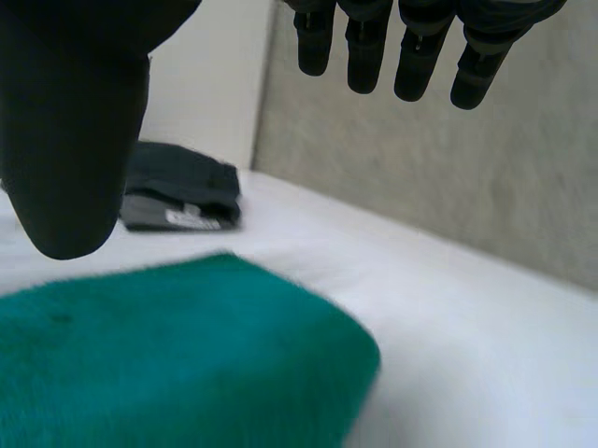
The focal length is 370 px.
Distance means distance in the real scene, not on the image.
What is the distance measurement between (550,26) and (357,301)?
1.640ft

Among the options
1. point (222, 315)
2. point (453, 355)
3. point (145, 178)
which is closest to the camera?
point (222, 315)

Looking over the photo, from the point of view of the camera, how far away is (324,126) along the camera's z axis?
32.23 inches

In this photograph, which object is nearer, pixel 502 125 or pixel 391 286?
pixel 391 286

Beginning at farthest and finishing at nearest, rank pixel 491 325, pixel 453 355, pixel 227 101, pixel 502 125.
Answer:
pixel 227 101 > pixel 502 125 > pixel 491 325 > pixel 453 355

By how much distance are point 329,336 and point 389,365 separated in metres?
0.095

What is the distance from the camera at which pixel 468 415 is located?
0.248 m

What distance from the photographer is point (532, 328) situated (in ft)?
1.272

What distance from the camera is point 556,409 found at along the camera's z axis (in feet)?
0.885

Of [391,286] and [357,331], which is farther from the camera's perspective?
[391,286]

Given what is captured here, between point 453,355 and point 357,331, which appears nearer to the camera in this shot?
point 357,331

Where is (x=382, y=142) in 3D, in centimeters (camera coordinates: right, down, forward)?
(17.2, -15.6, 72.8)

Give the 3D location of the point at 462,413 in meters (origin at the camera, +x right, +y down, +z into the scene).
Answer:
(0.113, 0.131, 0.248)

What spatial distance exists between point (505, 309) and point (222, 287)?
342mm

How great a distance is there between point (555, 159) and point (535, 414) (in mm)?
423

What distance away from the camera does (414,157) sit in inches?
27.09

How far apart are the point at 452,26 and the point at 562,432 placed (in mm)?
603

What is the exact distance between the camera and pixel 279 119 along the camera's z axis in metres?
0.907

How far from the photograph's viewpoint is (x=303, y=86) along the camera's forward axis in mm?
847

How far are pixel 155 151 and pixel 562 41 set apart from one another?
0.609 m

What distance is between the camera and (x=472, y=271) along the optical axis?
52.8cm

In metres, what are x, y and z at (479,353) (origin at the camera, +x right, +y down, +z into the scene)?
(0.162, 0.117, 0.322)

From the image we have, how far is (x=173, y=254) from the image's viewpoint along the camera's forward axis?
40.6 centimetres
